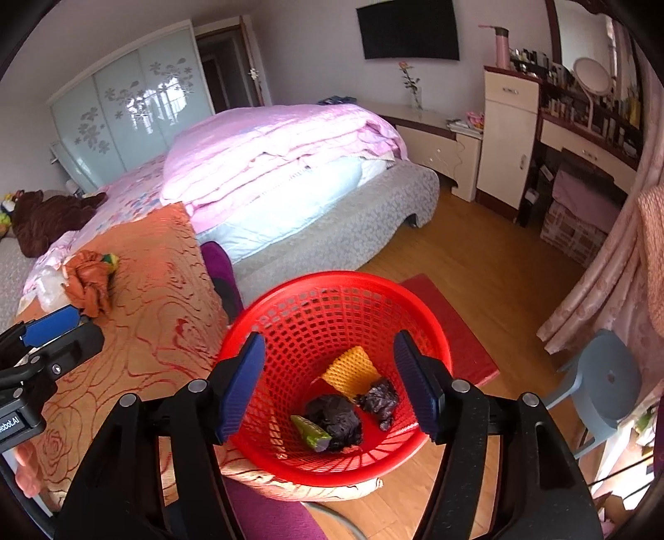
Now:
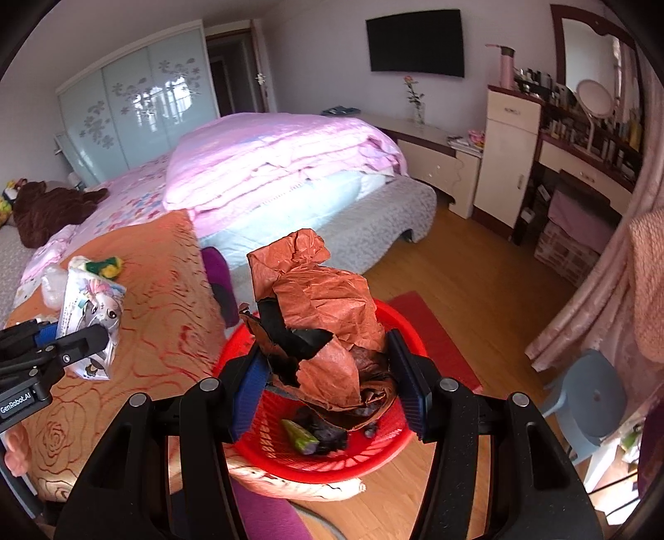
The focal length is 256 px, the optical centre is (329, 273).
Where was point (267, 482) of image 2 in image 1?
[276, 486]
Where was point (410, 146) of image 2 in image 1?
[408, 131]
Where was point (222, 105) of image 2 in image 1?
[216, 103]
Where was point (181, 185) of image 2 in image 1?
[178, 180]
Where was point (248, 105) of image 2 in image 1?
[243, 101]
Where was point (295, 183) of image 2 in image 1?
[294, 171]
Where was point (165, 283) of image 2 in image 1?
[160, 276]
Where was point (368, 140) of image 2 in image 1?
[367, 125]
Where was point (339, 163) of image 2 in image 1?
[338, 149]
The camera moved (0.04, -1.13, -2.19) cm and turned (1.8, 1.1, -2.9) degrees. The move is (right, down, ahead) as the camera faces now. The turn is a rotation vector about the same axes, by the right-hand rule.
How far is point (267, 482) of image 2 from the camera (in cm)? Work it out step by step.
In image 1: (276, 486)
Lens distortion: too large to triangulate
Depth: about 15.7 cm
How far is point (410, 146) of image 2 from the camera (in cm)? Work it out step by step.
In image 1: (408, 131)
Lens distortion: too large to triangulate
Depth: about 141.0 cm
